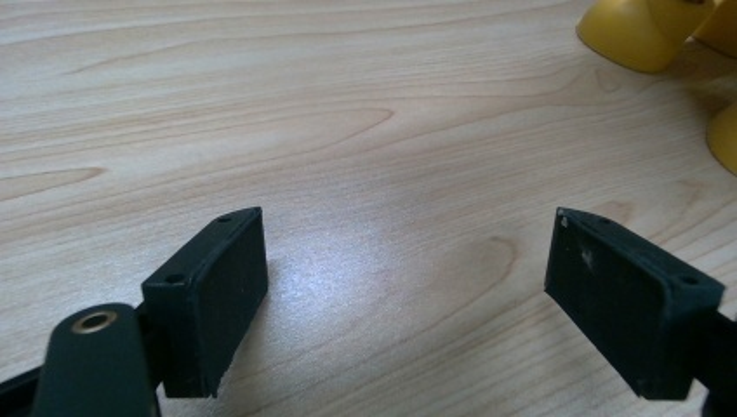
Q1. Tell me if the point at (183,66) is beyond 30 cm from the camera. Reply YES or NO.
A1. NO

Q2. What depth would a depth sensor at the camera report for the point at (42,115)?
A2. Estimated at 12.3 cm.

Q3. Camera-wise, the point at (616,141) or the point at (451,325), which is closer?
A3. It's the point at (451,325).

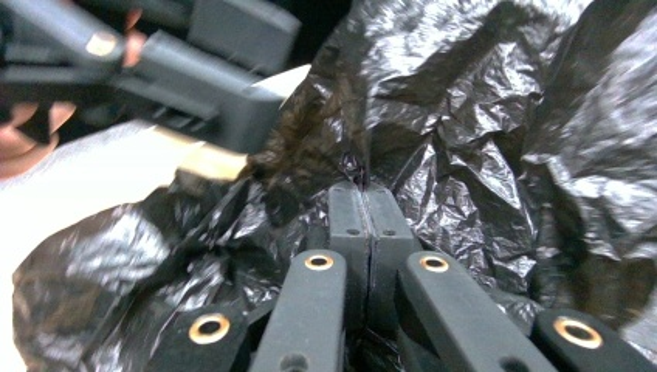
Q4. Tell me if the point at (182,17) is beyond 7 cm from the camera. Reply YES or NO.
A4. YES

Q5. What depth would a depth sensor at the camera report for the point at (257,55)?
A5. Estimated at 15.7 cm.

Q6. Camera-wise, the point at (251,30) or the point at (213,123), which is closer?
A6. It's the point at (213,123).

